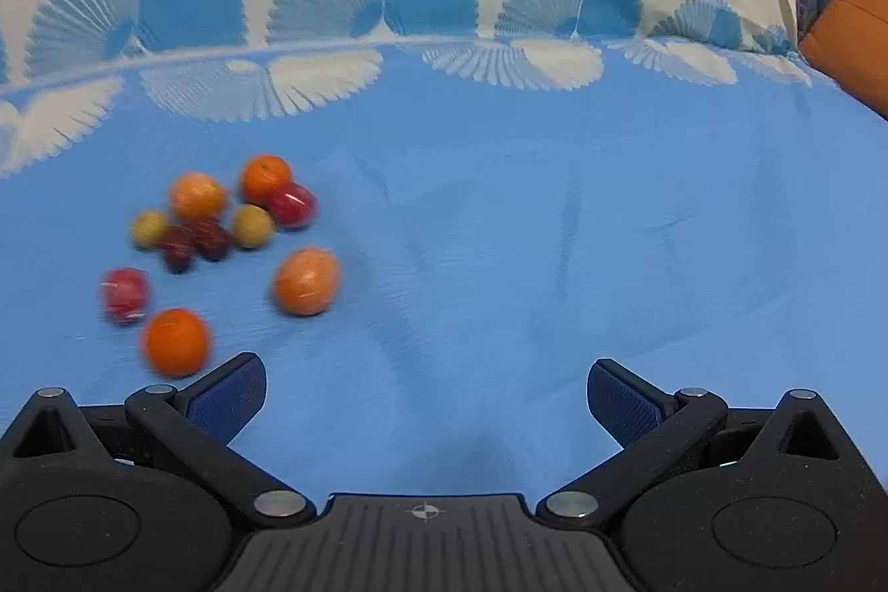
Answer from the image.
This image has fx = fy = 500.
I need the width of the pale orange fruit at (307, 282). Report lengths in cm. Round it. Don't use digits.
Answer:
Four centimetres
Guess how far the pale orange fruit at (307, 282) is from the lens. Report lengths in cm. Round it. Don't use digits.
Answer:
Twenty-six centimetres
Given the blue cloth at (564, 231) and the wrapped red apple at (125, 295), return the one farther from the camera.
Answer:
The blue cloth
